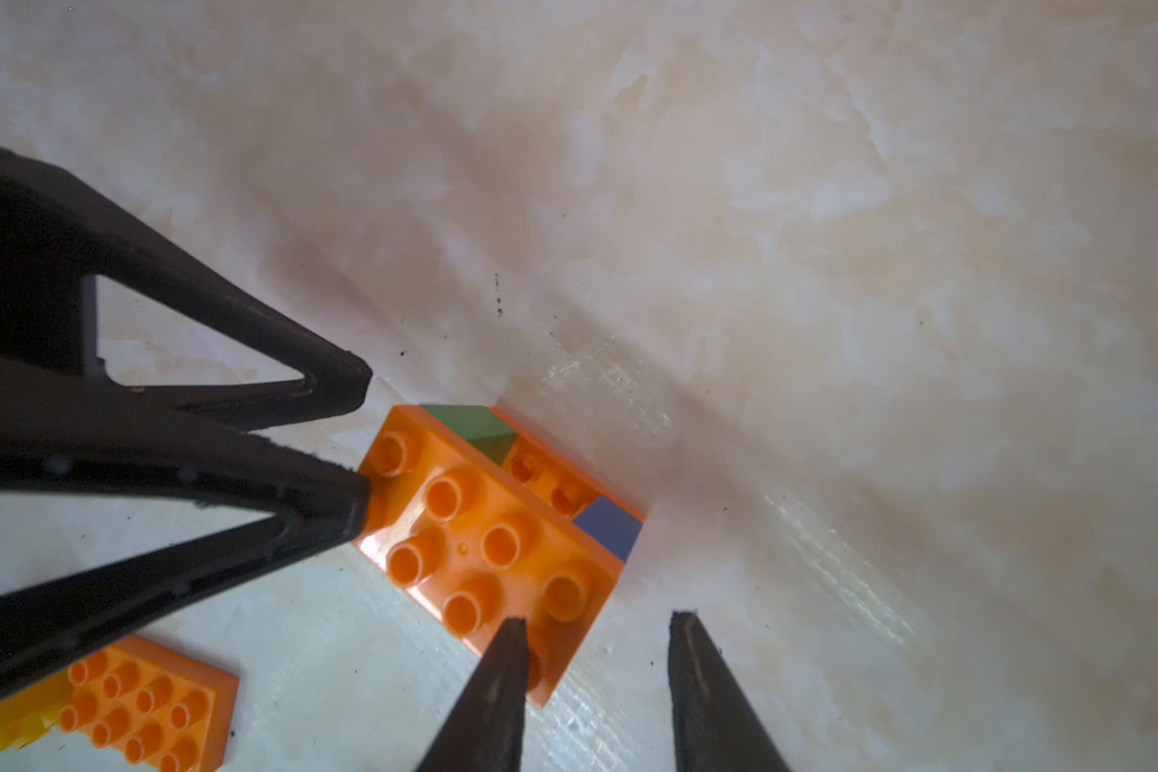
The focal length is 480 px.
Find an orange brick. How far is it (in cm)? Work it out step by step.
Position in the image: (493, 557)
Opposite edges: (432, 614), (516, 481)
Span in the image = √((516 − 432)² + (614 − 481)²) = 157 px
Real span ≈ 3.3 cm
Depth = focal length × real span ÷ span in the image = 480 × 3.3 ÷ 157 = 10.1 cm
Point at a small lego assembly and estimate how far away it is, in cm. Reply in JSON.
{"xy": [149, 706], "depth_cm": 17.4}
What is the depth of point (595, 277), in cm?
16.7
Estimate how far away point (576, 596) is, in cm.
9.9
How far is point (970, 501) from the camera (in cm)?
14.0
